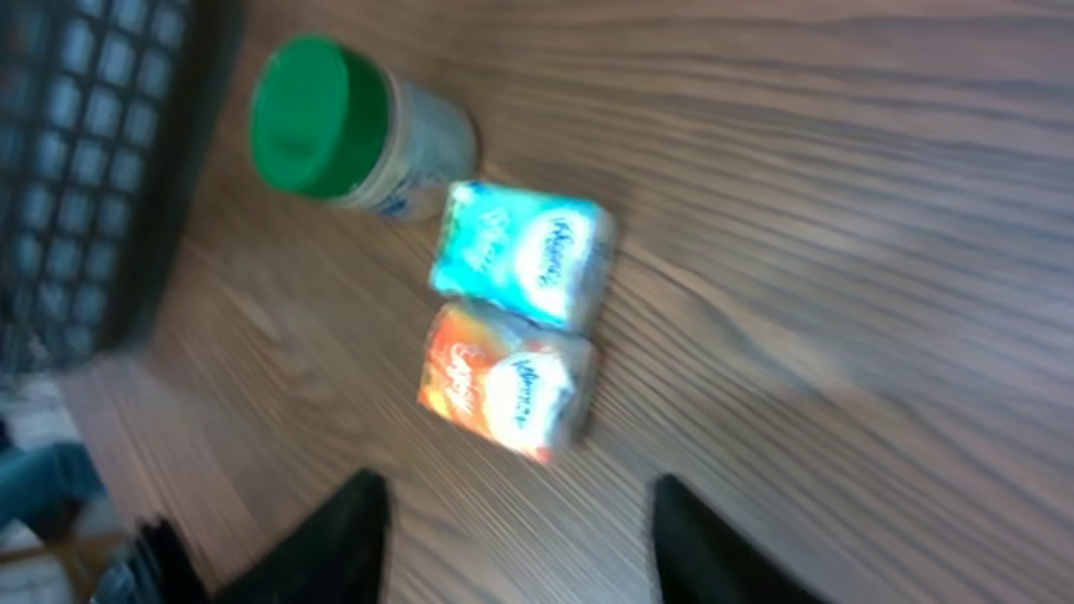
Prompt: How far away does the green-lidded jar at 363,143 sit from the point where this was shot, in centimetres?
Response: About 21.7 centimetres from the camera.

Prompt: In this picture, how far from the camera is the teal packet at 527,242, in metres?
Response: Depth: 0.216 metres.

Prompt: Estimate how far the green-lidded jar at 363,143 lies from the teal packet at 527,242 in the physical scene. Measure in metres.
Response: roughly 0.077 metres

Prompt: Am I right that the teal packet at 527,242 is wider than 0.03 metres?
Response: Yes

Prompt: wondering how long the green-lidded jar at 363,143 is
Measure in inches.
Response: Around 3.5 inches, longest side.

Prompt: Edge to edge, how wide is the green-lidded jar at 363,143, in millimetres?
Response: It measures about 60 millimetres.

